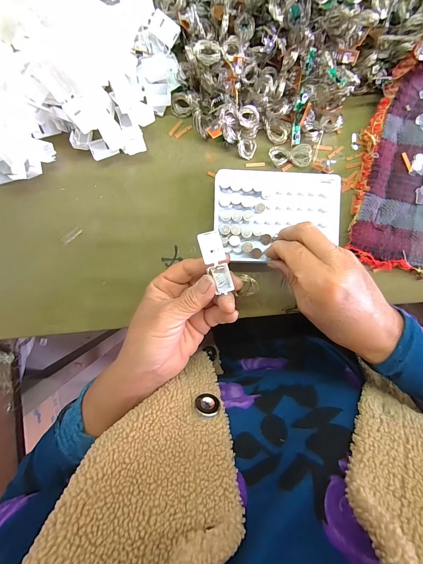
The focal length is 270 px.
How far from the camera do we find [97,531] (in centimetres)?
18.2

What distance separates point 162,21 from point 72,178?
7.02 inches

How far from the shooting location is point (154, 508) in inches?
7.86

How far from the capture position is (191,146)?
0.951 ft

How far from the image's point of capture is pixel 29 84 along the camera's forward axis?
0.23m

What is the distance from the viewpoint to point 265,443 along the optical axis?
242mm

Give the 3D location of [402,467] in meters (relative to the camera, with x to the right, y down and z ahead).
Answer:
(0.143, 0.136, 0.201)

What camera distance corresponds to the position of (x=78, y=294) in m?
0.30

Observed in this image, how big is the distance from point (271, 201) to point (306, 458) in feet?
0.76

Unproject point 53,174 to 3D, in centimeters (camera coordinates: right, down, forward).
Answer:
(-17.1, -11.9, 28.8)

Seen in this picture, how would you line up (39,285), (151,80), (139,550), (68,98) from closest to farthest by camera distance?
(139,550)
(68,98)
(151,80)
(39,285)

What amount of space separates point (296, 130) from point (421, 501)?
33.3cm

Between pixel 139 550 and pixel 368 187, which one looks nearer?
pixel 139 550

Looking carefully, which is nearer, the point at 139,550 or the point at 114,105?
the point at 139,550

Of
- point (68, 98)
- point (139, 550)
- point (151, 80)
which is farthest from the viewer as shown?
point (151, 80)

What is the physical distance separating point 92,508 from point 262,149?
344mm

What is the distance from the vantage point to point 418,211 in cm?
27.8

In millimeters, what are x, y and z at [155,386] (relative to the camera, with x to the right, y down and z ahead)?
(-52, 98, 262)

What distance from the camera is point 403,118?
269 millimetres

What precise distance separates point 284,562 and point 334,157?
34.6cm

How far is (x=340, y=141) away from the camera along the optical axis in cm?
28.8

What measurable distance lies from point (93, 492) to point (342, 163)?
1.227 ft

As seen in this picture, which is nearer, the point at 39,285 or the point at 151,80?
the point at 151,80
